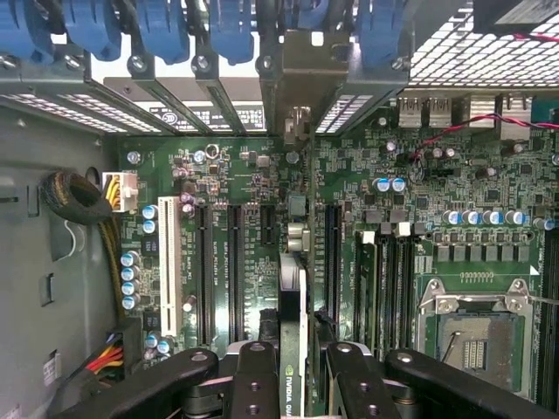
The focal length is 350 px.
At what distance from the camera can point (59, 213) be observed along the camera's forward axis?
0.156 metres

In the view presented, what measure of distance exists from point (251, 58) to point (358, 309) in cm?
17.3

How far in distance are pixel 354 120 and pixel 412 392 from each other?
12.4cm

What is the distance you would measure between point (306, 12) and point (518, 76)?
4.95 inches

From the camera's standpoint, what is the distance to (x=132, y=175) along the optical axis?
0.209 meters

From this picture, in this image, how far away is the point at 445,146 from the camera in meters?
0.214

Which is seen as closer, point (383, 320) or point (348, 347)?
point (348, 347)

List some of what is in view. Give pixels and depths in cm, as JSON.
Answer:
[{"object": "motherboard", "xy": [218, 175], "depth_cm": 21.8}]

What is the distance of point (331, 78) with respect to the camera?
11.1 cm

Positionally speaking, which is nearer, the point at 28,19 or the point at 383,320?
the point at 28,19

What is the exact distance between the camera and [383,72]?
0.355 ft

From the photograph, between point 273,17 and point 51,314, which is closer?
point 273,17

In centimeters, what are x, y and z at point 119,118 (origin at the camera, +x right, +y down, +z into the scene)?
(-7.8, -4.6, 16.6)

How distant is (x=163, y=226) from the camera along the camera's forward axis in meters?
0.209

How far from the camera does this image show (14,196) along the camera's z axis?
142mm

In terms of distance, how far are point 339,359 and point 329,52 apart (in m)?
0.093

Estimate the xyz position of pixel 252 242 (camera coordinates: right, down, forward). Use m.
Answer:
(-0.017, 0.018, 0.221)

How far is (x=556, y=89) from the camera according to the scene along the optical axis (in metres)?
0.181
